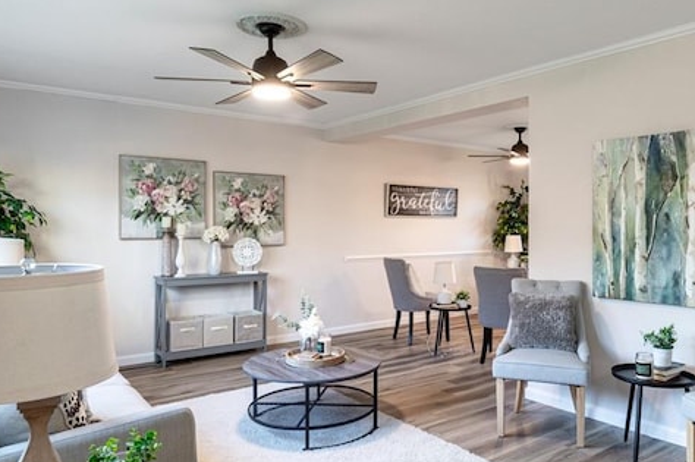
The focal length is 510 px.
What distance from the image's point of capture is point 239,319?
17.9ft

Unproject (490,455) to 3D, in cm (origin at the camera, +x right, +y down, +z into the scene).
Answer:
(87, 137, 304)

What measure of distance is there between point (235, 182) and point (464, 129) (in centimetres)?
297

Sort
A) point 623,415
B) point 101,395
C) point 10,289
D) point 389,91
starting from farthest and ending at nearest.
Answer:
point 389,91 → point 623,415 → point 101,395 → point 10,289

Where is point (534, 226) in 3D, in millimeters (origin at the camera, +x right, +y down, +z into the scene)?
(1498, -33, 4057)

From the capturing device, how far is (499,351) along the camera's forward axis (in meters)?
3.52

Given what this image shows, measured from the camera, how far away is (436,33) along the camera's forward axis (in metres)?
3.33

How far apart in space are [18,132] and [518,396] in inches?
188

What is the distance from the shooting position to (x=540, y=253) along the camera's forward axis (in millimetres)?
4000

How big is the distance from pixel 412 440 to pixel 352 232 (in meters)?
3.79

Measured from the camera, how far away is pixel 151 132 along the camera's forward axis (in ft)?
17.5

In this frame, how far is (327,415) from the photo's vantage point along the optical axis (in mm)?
3709

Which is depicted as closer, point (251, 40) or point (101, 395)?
point (101, 395)

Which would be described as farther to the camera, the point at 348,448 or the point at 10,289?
the point at 348,448

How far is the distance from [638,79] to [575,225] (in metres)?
1.06

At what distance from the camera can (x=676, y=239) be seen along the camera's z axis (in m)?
3.18

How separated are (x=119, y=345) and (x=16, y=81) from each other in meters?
2.54

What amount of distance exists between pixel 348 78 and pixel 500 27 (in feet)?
4.88

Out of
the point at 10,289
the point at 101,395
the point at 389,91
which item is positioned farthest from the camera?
the point at 389,91

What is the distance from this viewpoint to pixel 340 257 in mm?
6645

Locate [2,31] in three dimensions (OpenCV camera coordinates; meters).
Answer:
(-2.20, -1.27, 3.43)

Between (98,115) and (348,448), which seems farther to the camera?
(98,115)

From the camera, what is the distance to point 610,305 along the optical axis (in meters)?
3.54
